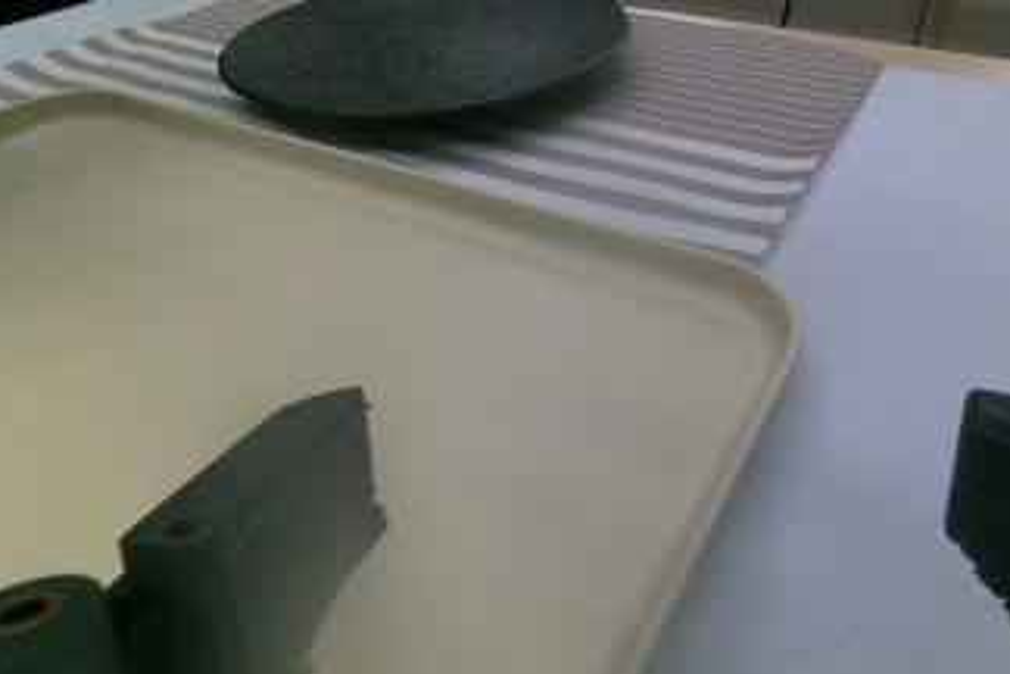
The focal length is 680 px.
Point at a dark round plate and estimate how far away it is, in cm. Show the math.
Pixel: (344, 57)
Opposite edges: (219, 59), (609, 59)
Apparent size = 609 - 219 = 390 px
Physical size ≈ 19.3 cm
Depth = focal length × physical size / apparent size = 680 × 19.3 / 390 = 33.7 cm
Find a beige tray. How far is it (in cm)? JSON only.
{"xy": [201, 269], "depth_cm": 23.3}
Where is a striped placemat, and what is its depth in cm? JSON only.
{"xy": [668, 148], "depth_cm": 29.1}
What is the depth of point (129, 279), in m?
0.23
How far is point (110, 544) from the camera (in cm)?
15.9
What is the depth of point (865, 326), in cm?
21.4
